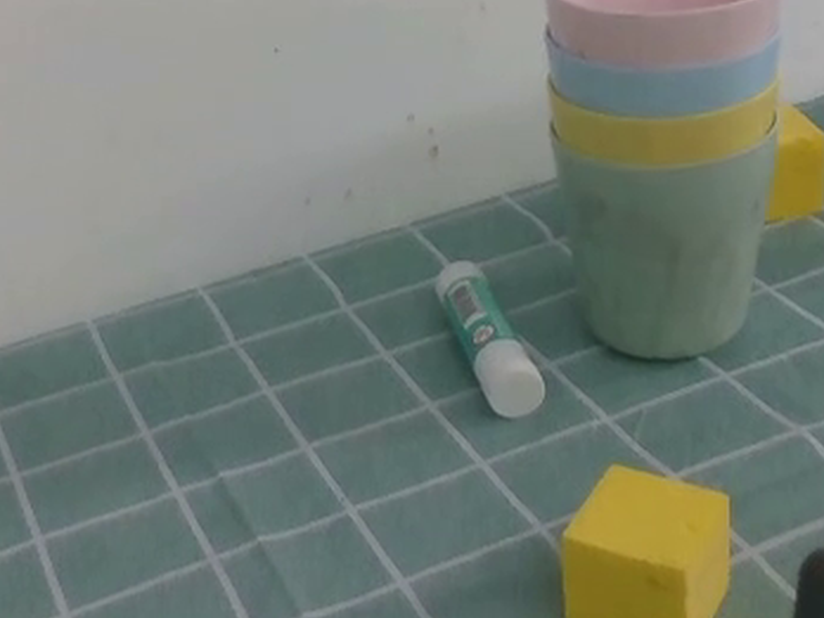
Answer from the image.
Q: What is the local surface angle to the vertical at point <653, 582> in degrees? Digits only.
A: 2
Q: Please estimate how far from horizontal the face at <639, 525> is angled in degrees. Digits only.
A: 1
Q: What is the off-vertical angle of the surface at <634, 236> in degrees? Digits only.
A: 8
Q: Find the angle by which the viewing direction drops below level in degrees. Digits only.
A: 30
